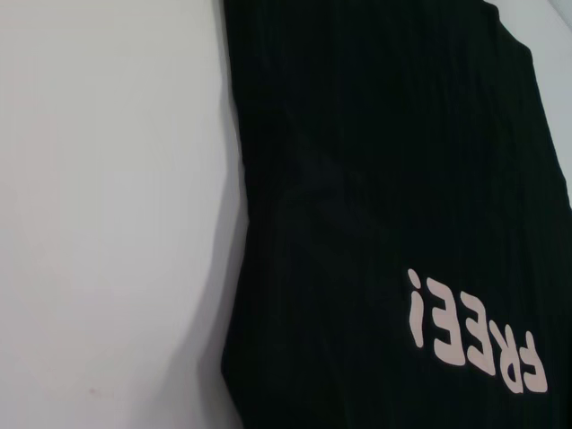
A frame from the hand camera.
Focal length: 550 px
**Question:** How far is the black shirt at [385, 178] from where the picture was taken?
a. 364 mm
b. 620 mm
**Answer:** a

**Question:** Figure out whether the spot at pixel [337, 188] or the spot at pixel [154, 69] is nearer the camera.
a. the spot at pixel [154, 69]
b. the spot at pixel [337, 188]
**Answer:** a

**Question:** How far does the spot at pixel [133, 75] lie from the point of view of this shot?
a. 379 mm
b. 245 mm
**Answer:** b

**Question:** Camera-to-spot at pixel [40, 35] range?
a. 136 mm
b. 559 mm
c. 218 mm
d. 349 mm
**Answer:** c

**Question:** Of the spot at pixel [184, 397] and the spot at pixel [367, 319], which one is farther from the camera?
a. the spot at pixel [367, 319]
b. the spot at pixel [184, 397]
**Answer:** a

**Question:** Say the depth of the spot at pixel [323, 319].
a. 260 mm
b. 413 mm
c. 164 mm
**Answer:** a

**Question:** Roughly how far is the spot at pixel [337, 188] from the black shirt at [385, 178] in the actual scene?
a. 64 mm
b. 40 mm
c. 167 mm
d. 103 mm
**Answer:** a

